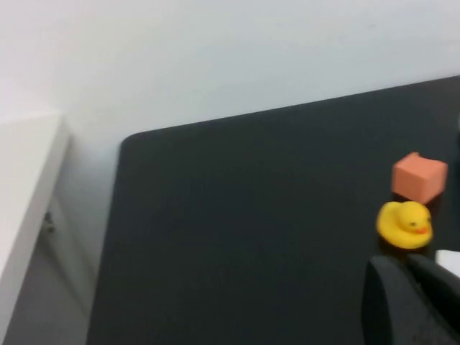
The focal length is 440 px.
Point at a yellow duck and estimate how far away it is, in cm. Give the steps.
Position in the image: (406, 225)
Opposite edges: (404, 202), (404, 249)
Size in pixels = 249 − 202 = 47 px
Physical size ≈ 4.9 cm
Depth = focal length × physical size / size in pixels = 440 × 4.9 / 47 = 45.9 cm
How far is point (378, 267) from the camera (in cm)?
10.7
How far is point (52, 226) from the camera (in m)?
0.78
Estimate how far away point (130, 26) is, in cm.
66.0
